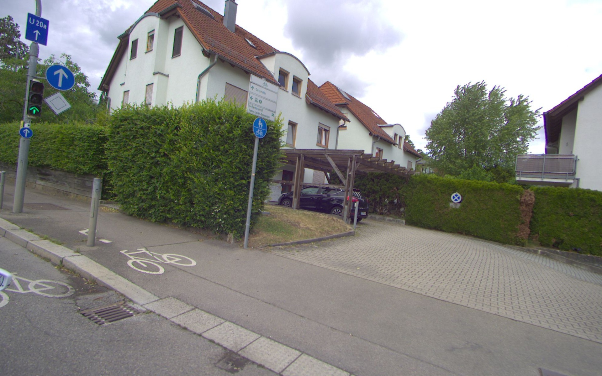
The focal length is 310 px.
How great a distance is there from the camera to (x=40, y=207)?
29.4 ft

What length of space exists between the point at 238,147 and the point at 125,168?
13.2 ft

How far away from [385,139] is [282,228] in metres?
18.9

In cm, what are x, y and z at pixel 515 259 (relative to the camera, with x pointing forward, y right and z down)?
(961, 661, 190)

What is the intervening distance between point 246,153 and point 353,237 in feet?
15.4

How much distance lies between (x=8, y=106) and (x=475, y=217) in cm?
2700

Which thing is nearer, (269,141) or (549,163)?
(269,141)

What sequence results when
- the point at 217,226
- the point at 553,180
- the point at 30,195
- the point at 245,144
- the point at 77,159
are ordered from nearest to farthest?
the point at 245,144
the point at 217,226
the point at 77,159
the point at 30,195
the point at 553,180

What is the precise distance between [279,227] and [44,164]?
10746 millimetres

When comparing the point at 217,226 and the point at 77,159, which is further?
the point at 77,159

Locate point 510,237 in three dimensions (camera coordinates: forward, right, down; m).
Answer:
(12.69, 8.53, 1.62)

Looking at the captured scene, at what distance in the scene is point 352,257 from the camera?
7.15 m

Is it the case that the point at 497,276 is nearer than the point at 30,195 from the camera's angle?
Yes

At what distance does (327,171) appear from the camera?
17937 millimetres

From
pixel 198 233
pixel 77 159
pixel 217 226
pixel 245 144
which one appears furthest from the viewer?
pixel 77 159

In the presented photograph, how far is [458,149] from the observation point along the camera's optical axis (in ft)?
136

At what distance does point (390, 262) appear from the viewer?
695 centimetres

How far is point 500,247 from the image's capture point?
11.9 meters

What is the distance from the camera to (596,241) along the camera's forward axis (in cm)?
1150

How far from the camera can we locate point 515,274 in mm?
7300

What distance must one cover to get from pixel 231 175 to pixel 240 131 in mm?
942

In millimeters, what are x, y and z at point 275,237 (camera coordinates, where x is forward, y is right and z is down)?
(7623, -664, 973)

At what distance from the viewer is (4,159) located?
49.6 feet
